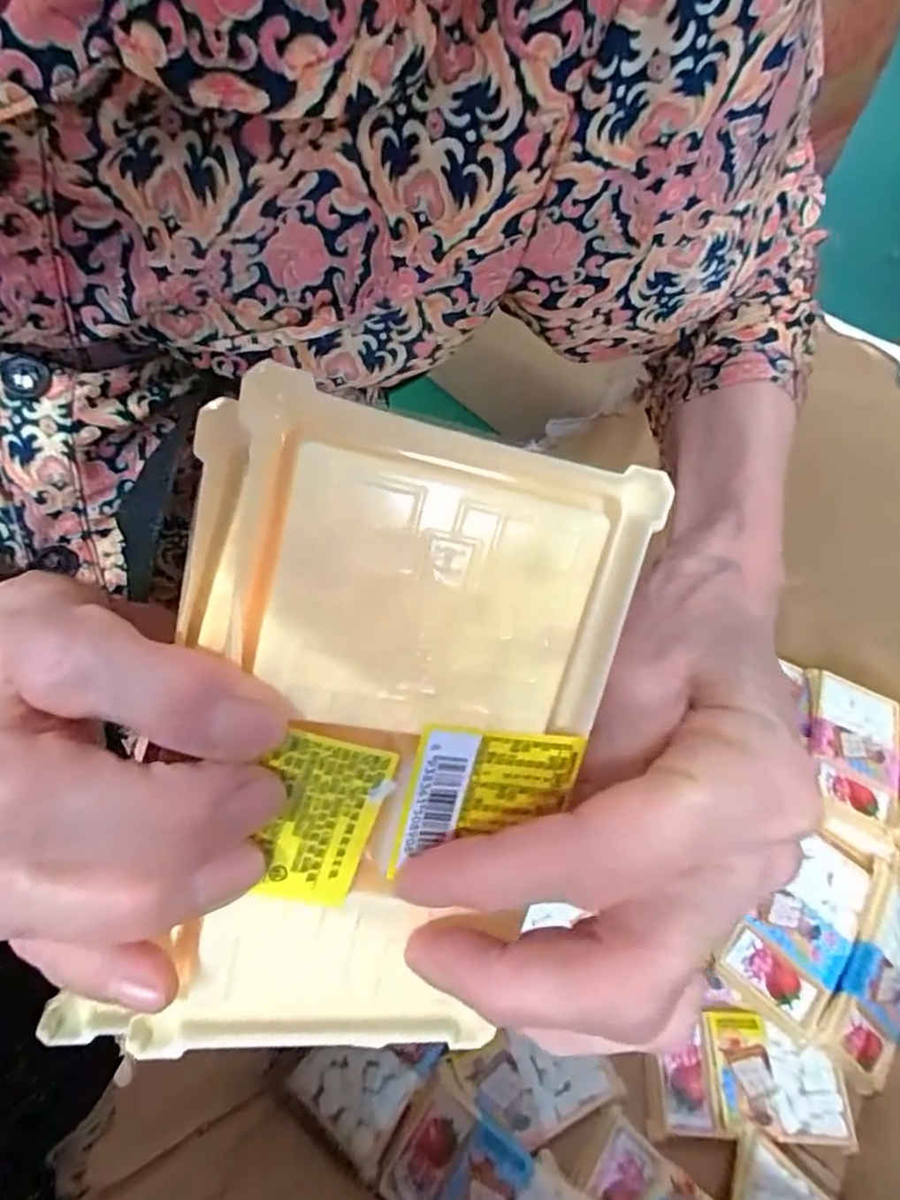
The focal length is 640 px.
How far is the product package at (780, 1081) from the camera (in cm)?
43.1
